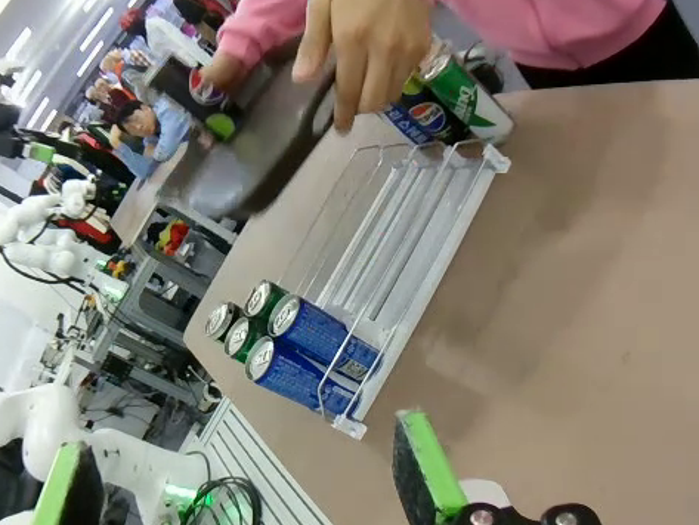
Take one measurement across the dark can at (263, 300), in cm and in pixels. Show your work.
True span ~ 4.3 cm
Edges: (253, 315), (274, 285)
Apparent span = sqrt((274 - 253)**2 + (315 - 285)**2) = 37 px
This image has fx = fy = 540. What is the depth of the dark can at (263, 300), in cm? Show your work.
Depth = focal length * true span / apparent span = 540 * 4.3 / 37 = 62.8 cm
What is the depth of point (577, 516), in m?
0.09
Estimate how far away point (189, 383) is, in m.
2.95
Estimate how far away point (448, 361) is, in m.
0.55
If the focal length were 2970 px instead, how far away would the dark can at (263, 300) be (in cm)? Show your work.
Depth = focal length * true span / apparent span = 2970 * 4.3 / 37 = 345.2 cm
